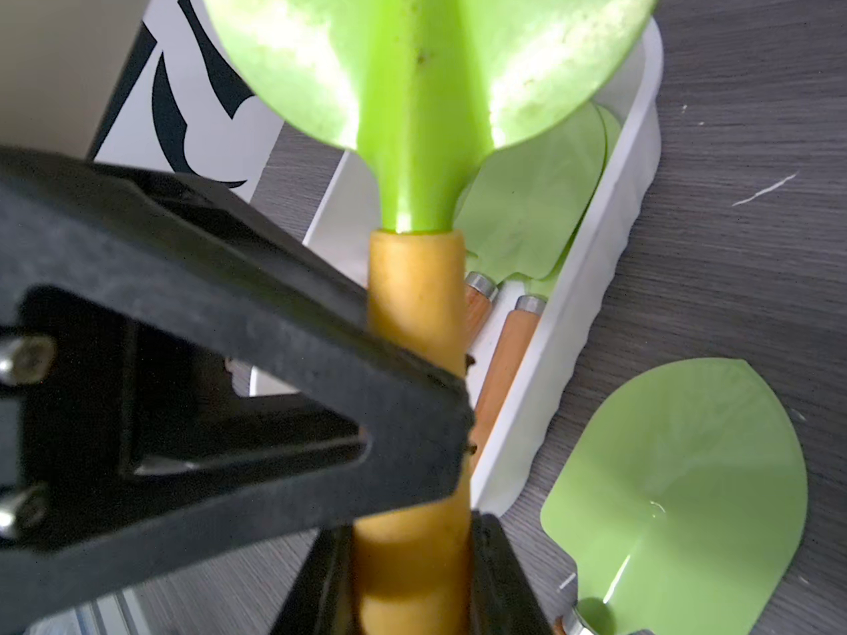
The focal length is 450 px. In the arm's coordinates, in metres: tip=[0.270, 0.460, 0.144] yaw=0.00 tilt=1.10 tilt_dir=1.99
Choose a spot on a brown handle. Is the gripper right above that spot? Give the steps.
Brown handle: at (520, 323)
Where the gripper would land: (599, 539)
Offset right in the picture ≈ -0.017 m
Offset up in the picture ≈ 0.082 m
Picture right, in the arm's axes = (cos(yaw), sin(yaw)) = (cos(0.00), sin(0.00)) = (1.000, 0.000)
Picture up, in the arm's axes = (-sin(yaw), cos(yaw)) = (0.000, 1.000)
Move = offset right · picture right + offset up · picture up = -0.017 · (1.000, 0.000) + 0.082 · (0.000, 1.000) = (-0.017, 0.082) m
Target = tip + move = (0.270, 0.460) + (-0.017, 0.082) = (0.253, 0.542) m
Length of the move = √((-0.017)² + 0.082²) = 0.084 m
Lined up (within 0.02 m)? 0.084 ≥ 0.02, so no
